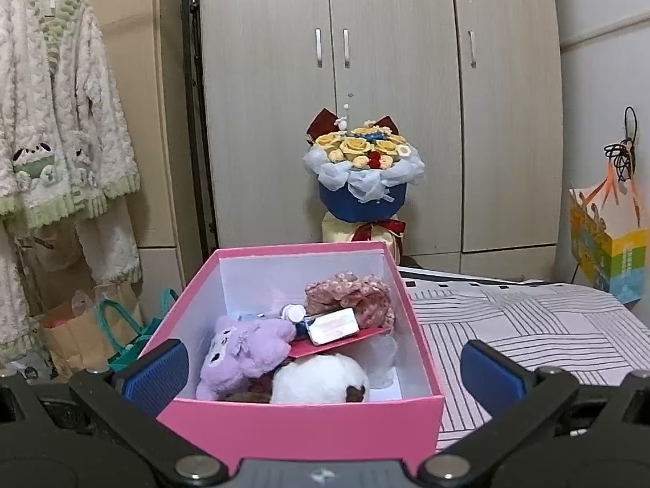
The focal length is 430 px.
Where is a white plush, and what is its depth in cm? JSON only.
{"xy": [318, 379], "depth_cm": 32.4}
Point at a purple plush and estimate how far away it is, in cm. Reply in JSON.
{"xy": [244, 357], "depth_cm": 36.8}
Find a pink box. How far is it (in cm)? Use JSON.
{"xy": [298, 419], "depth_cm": 22.8}
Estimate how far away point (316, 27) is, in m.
1.039
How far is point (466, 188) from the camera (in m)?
1.180
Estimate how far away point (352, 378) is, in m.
0.331
